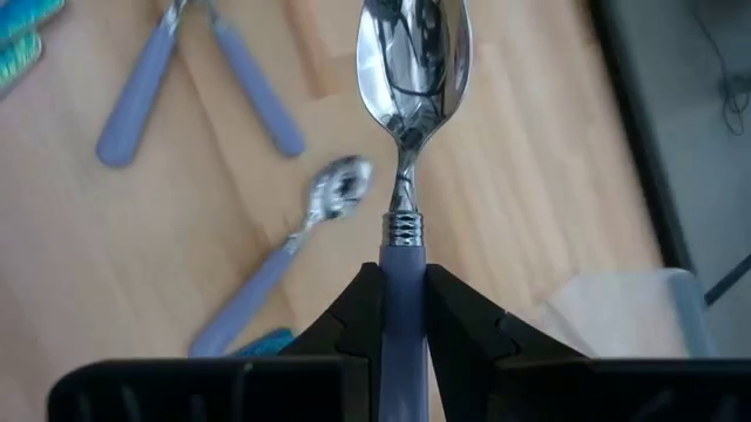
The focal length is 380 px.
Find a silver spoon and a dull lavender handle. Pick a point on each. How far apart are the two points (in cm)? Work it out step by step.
Silver spoon: at (340, 185), depth: about 26.9 cm
Dull lavender handle: at (212, 341), depth: about 22.9 cm
Offset in the image plane: about 12.2 cm
Depth offset = 26.9 - 22.9 = 4.0 cm
Distance = sqrt(offset in the image plane^2 + depth offset^2) = sqrt(12.2^2 + 4.0^2) = 12.8 cm
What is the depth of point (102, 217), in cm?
21.4
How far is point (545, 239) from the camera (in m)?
0.351
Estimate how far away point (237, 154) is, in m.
0.245
